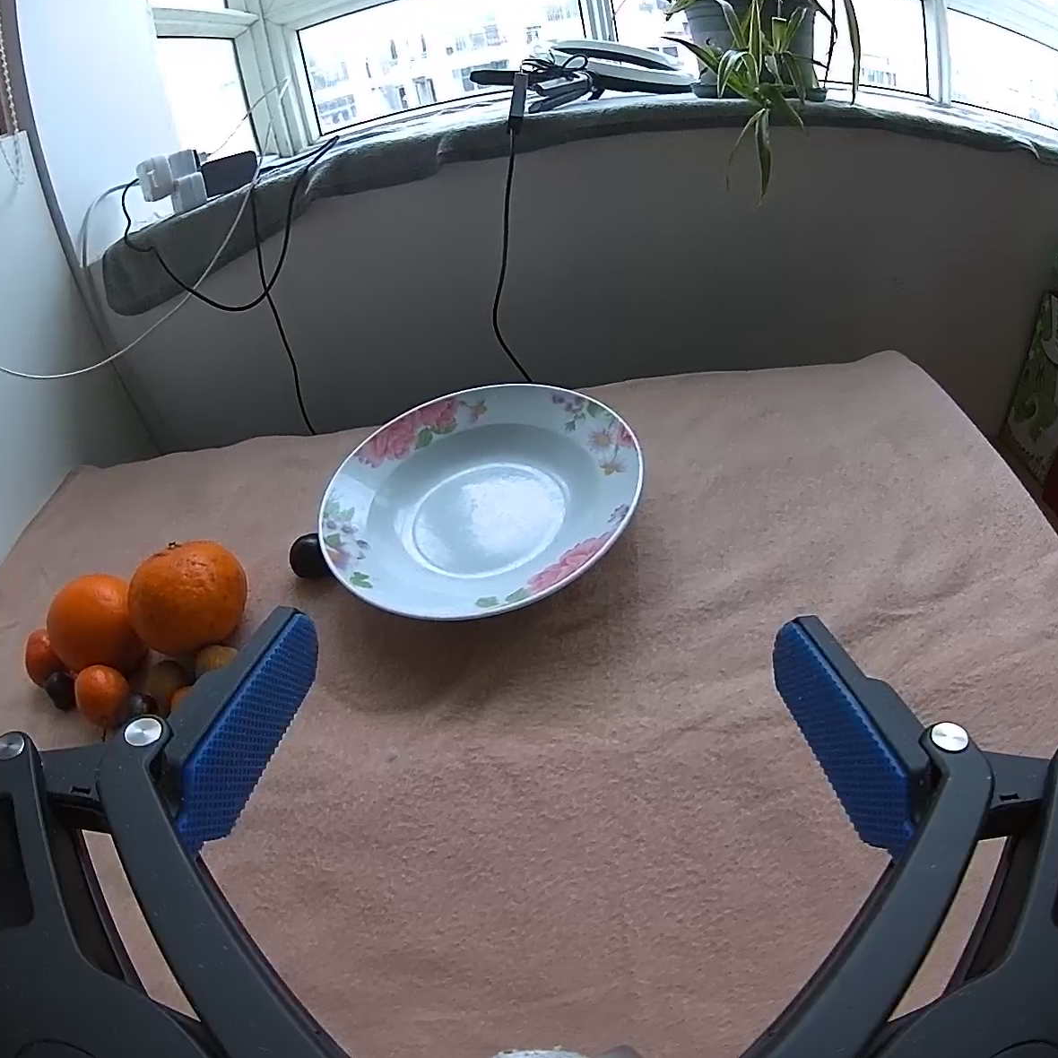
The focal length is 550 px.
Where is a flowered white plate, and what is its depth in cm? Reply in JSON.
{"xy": [485, 498], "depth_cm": 32.3}
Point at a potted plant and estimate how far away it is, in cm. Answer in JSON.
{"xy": [754, 48], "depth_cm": 29.1}
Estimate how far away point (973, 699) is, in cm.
16.9
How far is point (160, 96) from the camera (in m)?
0.550
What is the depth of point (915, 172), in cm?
41.2
